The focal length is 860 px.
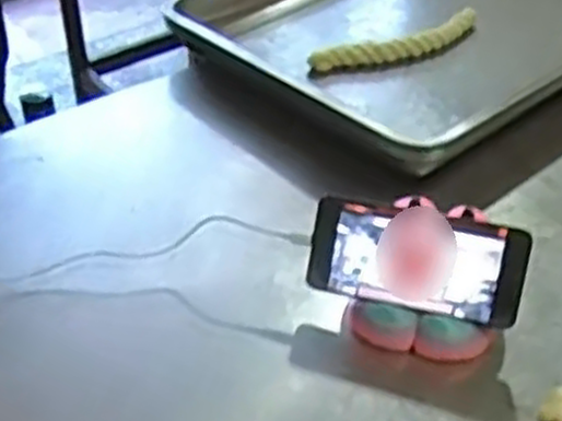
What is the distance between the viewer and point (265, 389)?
0.633 metres

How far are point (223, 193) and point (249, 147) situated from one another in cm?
8.8

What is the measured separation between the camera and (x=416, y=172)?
32.04 inches

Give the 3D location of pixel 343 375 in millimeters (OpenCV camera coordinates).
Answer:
(48, 127, 656)

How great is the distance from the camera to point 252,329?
68.3 cm

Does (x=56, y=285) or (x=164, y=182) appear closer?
(x=56, y=285)

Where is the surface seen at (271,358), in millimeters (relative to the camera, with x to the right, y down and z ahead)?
(-7, 114, 660)

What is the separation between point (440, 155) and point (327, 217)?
0.577 feet

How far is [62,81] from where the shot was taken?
2.674m

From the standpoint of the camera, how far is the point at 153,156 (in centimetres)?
85.4

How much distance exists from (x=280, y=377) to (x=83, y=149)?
350 mm

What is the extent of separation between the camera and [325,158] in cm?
89.0

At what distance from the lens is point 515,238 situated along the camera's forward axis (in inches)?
24.92

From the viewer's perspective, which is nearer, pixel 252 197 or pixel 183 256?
pixel 183 256

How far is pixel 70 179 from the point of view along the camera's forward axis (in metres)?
0.819

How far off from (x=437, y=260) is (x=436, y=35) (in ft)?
1.422

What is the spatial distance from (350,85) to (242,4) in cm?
20.7

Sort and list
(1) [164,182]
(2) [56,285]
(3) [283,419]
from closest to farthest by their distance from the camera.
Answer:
(3) [283,419]
(2) [56,285]
(1) [164,182]

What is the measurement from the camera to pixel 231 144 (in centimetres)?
88.7

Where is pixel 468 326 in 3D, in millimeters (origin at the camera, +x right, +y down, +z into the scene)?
(141, 87, 641)

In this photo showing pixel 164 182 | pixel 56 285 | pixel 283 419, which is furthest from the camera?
pixel 164 182

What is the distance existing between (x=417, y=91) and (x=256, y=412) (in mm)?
474

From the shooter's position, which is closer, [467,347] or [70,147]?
[467,347]
